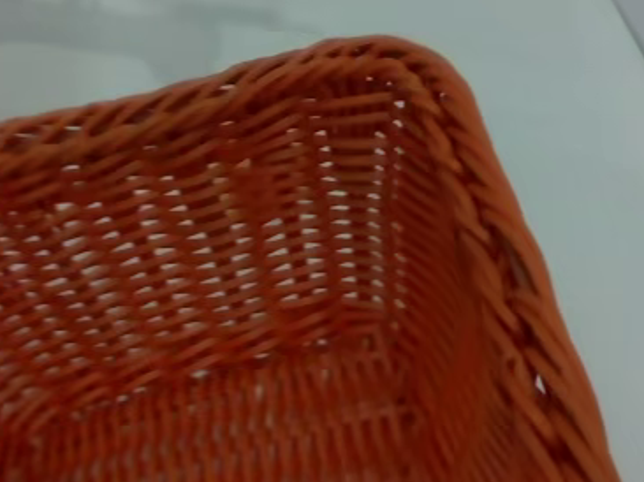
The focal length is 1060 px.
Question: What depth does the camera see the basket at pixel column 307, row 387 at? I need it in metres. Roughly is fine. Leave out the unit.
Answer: 0.42

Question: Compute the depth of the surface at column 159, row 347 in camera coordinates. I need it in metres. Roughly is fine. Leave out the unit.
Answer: 0.41

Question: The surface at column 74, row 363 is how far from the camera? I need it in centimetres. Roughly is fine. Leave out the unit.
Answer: 40

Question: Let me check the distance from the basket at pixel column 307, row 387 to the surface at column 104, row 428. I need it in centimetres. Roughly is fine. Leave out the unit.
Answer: 8

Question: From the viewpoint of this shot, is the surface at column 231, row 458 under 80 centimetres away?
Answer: Yes.

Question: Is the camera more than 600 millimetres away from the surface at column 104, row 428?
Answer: No.

